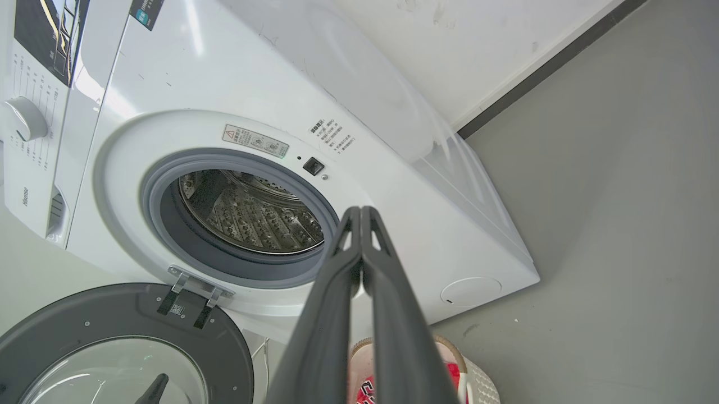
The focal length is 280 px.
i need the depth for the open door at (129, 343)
49.2 cm.
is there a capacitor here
No.
